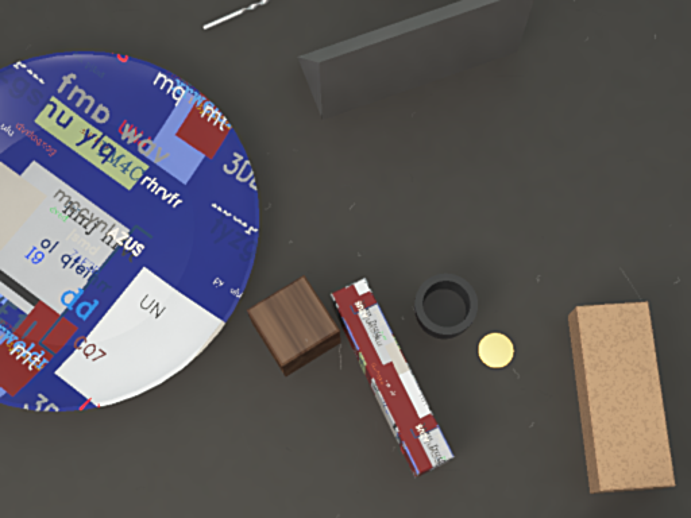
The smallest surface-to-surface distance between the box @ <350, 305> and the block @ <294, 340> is 0.5 centimeters.
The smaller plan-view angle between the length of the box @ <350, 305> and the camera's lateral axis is 65°.
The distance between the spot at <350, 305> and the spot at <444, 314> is 6.2 centimeters.
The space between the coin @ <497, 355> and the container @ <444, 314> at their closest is 1.1 centimeters.
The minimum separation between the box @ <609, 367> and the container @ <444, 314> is 5.5 centimeters.
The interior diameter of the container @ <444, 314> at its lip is 2.8 centimeters.
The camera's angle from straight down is 16°.
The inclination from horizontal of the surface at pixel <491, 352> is 0°.
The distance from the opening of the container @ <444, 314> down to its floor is 1.6 centimeters.
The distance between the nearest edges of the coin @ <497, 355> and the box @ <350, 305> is 4.4 centimeters.
